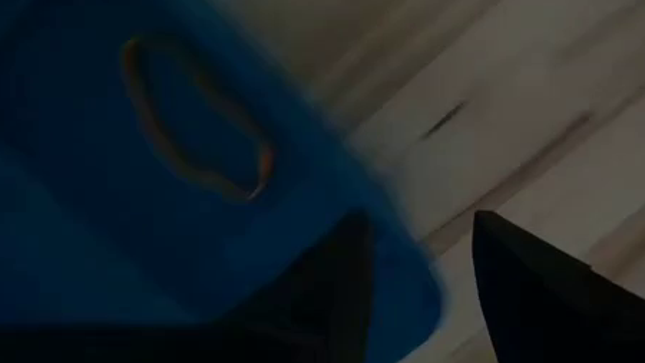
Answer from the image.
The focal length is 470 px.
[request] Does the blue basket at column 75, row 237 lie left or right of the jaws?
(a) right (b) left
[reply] b
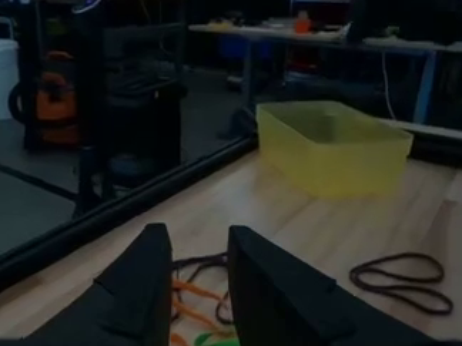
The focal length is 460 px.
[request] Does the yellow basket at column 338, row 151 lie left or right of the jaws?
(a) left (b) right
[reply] b
